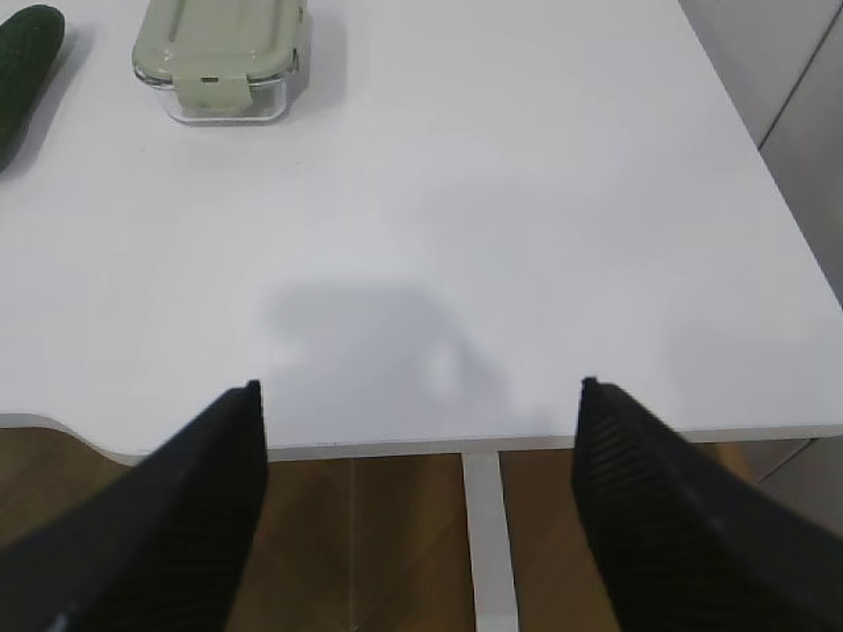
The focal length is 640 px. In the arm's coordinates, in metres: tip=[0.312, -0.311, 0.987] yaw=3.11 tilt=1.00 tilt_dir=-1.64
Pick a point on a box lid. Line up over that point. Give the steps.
Box lid: at (206, 46)
Where the gripper would land: (383, 595)
Gap right in the image ≈ -0.115 m
Gap up in the image ≈ 0.300 m
Image right, in the arm's axes = (cos(yaw), sin(yaw)) = (cos(3.11), sin(3.11)) = (-1.000, 0.032)
Image up, in the arm's axes = (-sin(yaw), cos(yaw)) = (-0.032, -1.000)
Move = gap right × image right + gap up × image up = -0.115 × (-1.000, 0.032) + 0.300 × (-0.032, -1.000) = (0.105, -0.304) m
New position = tip + move = (0.312, -0.311) + (0.105, -0.304) = (0.417, -0.615) m
Length of the move = √(0.105² + (-0.304)²) = 0.322 m
Lined up to begin with (within 0.02 m)? 0.322 ≥ 0.02, so no
